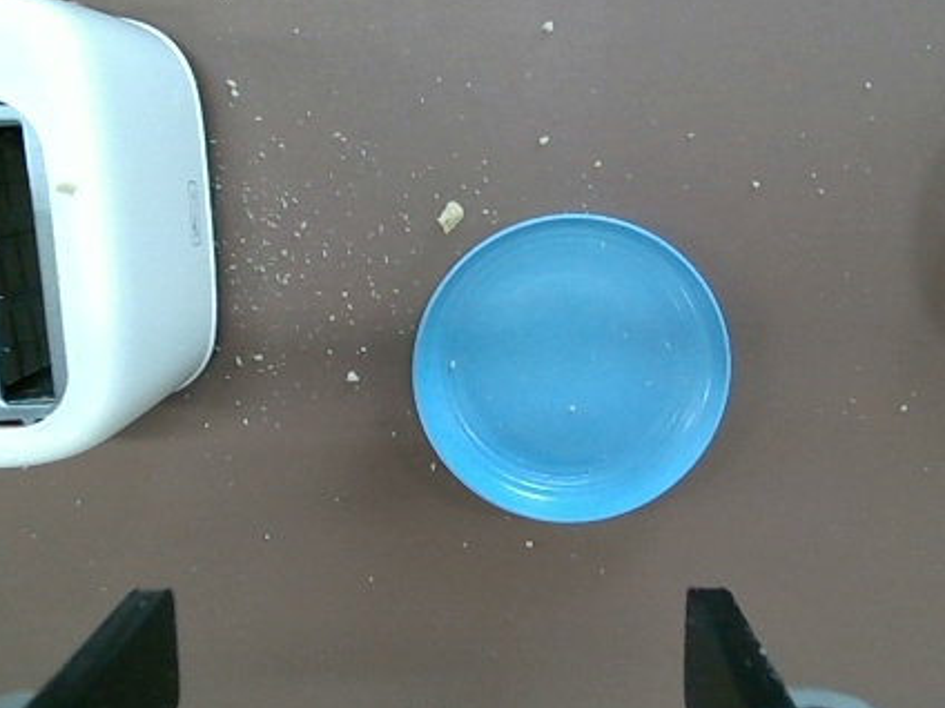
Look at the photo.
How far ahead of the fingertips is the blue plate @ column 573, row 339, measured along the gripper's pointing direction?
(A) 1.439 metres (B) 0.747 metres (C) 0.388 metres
C
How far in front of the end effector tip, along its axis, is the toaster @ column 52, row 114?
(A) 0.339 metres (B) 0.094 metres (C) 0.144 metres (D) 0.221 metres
D
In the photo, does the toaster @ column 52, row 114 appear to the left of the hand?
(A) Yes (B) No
A
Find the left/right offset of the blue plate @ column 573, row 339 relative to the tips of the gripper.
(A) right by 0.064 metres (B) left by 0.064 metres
A
